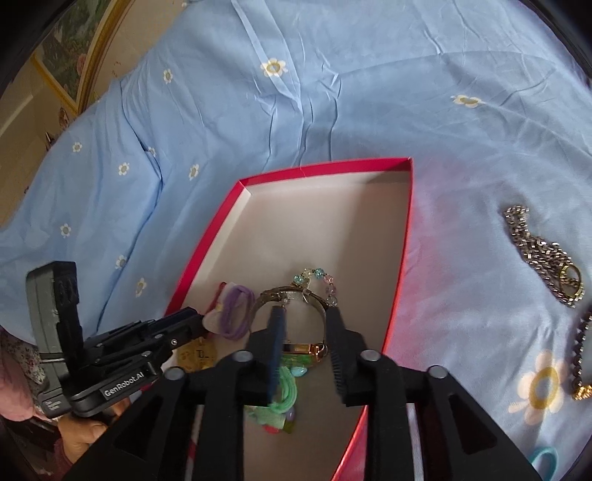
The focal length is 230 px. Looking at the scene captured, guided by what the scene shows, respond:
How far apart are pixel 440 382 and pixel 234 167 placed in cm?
45.6

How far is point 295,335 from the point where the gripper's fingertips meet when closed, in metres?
0.040

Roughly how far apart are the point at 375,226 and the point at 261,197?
0.509 ft

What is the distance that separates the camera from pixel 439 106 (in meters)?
0.199

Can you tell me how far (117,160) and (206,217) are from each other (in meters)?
0.589

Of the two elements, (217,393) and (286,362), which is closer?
(217,393)

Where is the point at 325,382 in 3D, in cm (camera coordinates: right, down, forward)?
(1.6, 8.3, 13.2)

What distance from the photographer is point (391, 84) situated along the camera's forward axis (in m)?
0.256

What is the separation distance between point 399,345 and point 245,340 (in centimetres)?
12.2

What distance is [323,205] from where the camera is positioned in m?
0.218

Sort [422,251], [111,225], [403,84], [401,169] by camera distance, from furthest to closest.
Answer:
[111,225]
[403,84]
[401,169]
[422,251]

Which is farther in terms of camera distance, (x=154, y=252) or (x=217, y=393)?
(x=154, y=252)

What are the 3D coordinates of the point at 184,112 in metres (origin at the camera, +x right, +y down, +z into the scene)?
(-0.300, -0.368, 0.450)

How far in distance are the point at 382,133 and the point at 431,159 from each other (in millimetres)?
75

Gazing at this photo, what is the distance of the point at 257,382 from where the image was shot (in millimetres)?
70

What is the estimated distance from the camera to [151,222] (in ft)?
1.809

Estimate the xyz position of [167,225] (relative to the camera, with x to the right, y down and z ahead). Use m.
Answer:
(-0.306, -0.066, 0.456)

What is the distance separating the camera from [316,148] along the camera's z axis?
0.291 meters

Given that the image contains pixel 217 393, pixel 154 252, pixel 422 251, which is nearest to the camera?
pixel 217 393

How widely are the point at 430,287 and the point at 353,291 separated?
0.180 ft

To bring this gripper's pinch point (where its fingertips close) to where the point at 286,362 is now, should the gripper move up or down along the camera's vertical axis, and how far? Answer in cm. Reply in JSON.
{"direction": "down", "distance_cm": 3.4}

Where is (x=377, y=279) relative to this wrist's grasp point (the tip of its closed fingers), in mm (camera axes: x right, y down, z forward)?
(53, -19, 24)

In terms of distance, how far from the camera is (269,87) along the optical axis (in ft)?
1.109

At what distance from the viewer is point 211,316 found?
0.599 feet

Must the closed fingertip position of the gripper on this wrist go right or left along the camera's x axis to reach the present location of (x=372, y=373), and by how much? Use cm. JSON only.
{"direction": "right", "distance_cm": 2.5}

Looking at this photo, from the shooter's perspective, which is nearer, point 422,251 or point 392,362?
point 392,362

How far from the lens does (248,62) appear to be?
31.4cm
